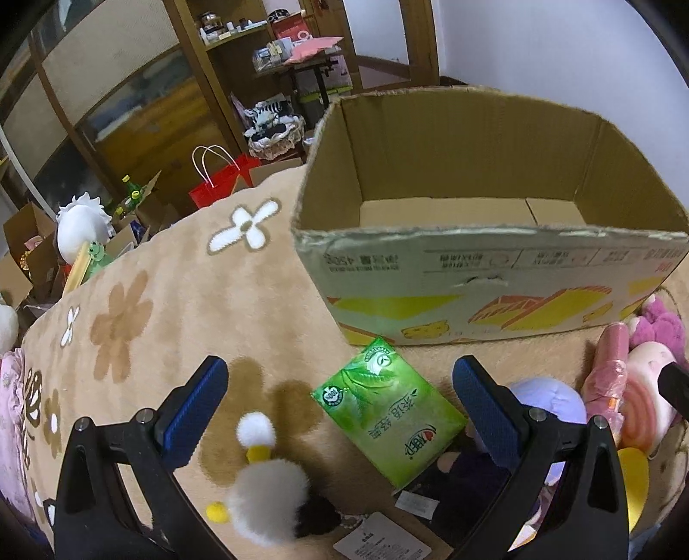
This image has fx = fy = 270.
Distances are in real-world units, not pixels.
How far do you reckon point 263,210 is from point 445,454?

They're about 0.286m apart.

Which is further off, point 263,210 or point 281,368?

Point 263,210 lies farther out.

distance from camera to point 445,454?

Roughly 0.109m.

